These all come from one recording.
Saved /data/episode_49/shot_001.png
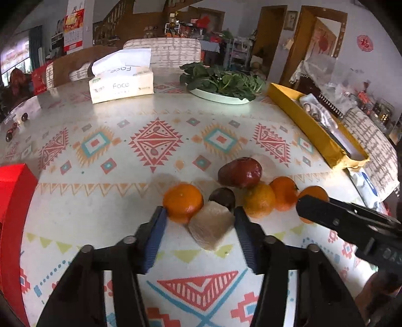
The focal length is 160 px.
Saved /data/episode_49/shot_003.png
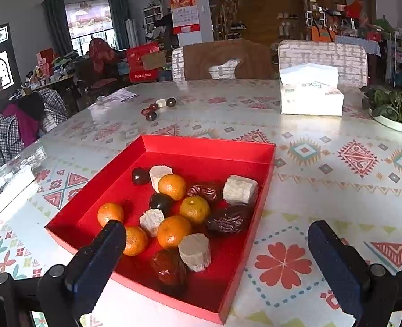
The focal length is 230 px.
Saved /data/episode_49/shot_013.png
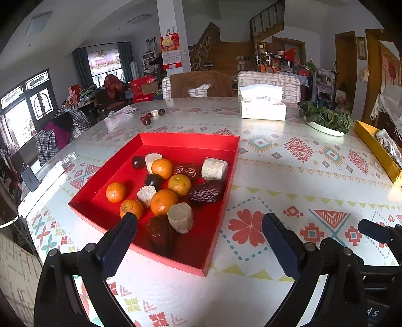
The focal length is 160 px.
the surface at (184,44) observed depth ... 80.1 inches
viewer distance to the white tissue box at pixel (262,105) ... 15.3 inches
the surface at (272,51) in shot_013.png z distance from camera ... 86.4 inches
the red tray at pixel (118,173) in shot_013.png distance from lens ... 11.0 inches
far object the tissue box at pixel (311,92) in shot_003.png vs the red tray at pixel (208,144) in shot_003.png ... the tissue box
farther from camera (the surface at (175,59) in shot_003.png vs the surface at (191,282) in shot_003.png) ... the surface at (175,59) in shot_003.png
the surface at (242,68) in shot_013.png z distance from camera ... 110.8 inches
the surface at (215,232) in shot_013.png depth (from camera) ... 5.4 inches
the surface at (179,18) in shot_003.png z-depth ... 91.0 inches
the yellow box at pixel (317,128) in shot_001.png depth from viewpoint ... 9.5 inches
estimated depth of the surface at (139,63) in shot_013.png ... 205.7 inches
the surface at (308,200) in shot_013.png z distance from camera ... 7.2 inches
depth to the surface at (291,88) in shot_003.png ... 16.7 inches
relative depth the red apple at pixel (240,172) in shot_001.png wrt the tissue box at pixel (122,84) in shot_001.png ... -4.4 inches
